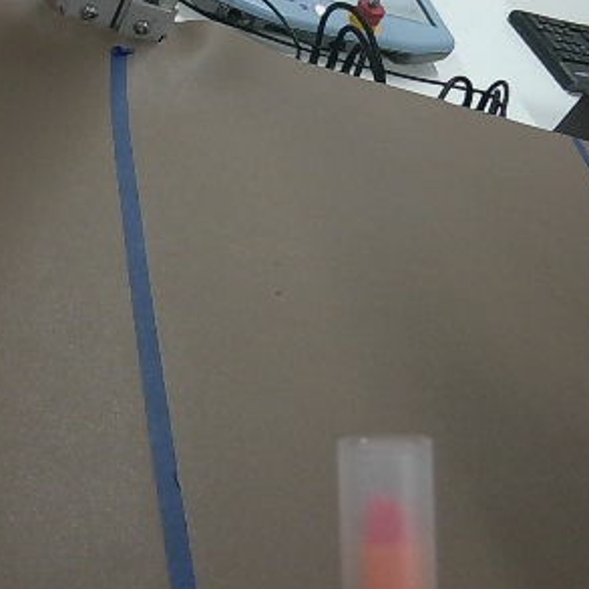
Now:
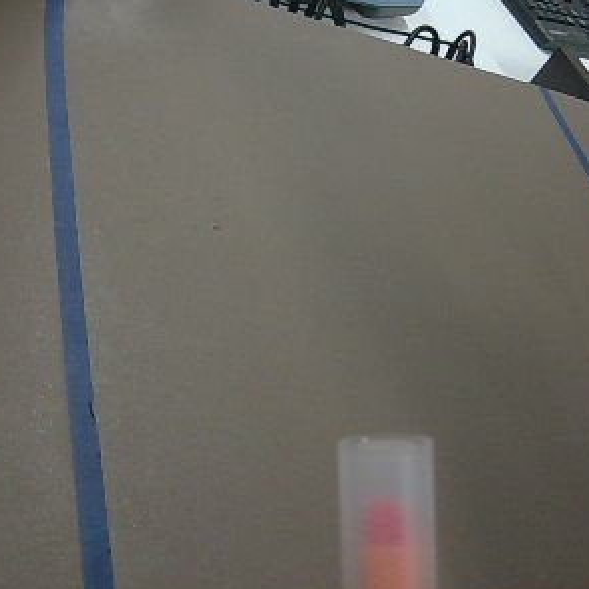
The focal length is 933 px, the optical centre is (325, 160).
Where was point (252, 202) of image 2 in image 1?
[309, 264]
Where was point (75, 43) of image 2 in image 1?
[138, 111]
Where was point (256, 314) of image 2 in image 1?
[318, 377]
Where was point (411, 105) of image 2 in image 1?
[451, 160]
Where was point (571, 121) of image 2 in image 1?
out of view
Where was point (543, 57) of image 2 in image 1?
[570, 100]
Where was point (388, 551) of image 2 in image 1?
moved
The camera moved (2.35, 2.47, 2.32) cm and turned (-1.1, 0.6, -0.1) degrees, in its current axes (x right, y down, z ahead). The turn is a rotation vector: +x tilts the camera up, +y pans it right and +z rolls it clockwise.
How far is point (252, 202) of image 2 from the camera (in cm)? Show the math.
Match in image 1: (309, 264)
Lens distortion: small
Without the rotation = (309, 264) rotated by (1.1, -0.6, 0.1) degrees = (299, 246)
Shift in x = 299 - 252 = 47 px
Pixels from centre = 299 - 325 = -26 px
Depth = (focal length * move right - pixels from centre * move ahead) / shift = (933 * 2.35 - (-26) * 2.32) / 47 = (2192.55 - (-60.32)) / 47 = 2252.87 / 47 = 47.9 cm
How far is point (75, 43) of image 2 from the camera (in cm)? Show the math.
Match in image 1: (138, 111)
Lens distortion: small
Without the rotation = (138, 111) rotated by (1.1, -0.6, 0.1) degrees = (128, 93)
Shift in x = 128 - 75 = 53 px
Pixels from centre = 128 - 325 = -197 px
Depth = (focal length * move right - pixels from centre * move ahead) / shift = (933 * 2.35 - (-197) * 2.32) / 53 = (2192.55 - (-457.04)) / 53 = 2649.59 / 53 = 50.0 cm
